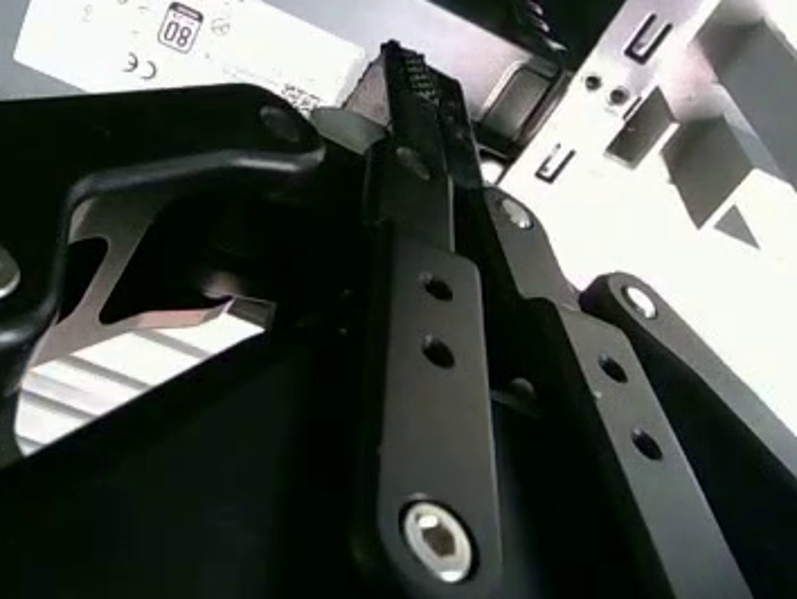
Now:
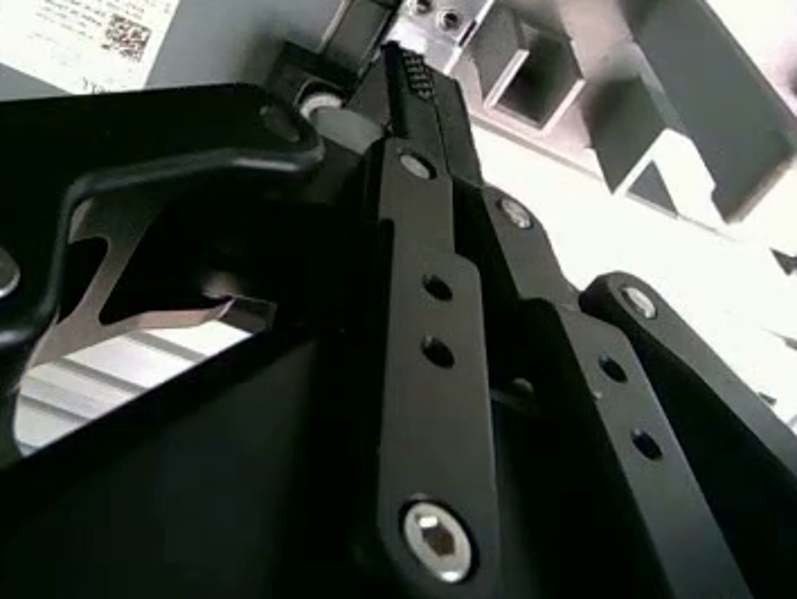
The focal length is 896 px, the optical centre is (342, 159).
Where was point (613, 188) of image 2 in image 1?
[699, 223]
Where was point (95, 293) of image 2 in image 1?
on the gripper
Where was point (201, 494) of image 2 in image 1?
on the gripper
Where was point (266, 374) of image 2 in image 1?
on the gripper
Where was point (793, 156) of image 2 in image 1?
out of view
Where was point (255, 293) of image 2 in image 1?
on the gripper
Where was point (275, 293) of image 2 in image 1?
on the gripper
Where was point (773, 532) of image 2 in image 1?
on the gripper
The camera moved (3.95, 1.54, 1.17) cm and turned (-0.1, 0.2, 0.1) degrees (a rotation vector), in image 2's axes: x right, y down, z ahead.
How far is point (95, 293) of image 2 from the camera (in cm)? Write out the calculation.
Match in image 1: it moves with the camera, so can't triangulate
Estimated depth ~ 9.9 cm
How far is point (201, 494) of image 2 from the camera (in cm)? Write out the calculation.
Match in image 1: it moves with the camera, so can't triangulate
Estimated depth ~ 6.9 cm
